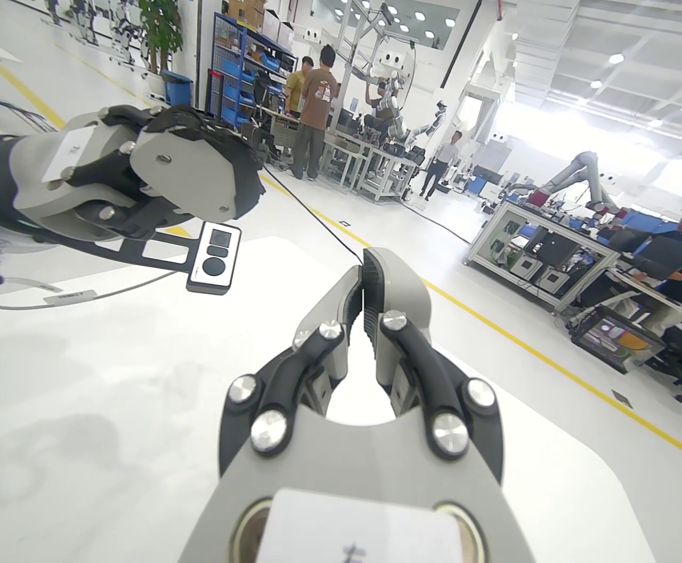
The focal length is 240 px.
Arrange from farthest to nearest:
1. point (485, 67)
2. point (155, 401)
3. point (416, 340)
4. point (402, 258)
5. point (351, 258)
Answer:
point (485, 67)
point (402, 258)
point (351, 258)
point (155, 401)
point (416, 340)

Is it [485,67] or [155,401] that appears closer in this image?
[155,401]

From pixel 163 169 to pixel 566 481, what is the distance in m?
0.729

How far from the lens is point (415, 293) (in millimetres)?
95

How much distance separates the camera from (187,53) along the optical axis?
4022 mm

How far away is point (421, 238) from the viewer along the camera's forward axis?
11.630ft

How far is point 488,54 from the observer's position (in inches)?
203.08

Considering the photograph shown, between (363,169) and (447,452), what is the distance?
172.07 inches

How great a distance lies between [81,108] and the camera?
8.457 ft

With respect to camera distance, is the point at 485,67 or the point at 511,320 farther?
the point at 485,67

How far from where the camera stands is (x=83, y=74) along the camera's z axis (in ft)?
11.419

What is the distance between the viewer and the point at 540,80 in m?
5.092

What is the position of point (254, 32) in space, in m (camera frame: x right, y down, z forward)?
(-1.697, -3.670, 3.784)

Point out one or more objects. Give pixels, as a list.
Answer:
- tie [320,218]

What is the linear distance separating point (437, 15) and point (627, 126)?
4.481 m

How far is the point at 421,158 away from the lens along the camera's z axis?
454.3 cm

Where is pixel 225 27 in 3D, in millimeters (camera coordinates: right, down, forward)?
(-2189, -3799, 3824)

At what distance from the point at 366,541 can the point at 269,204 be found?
2823 millimetres
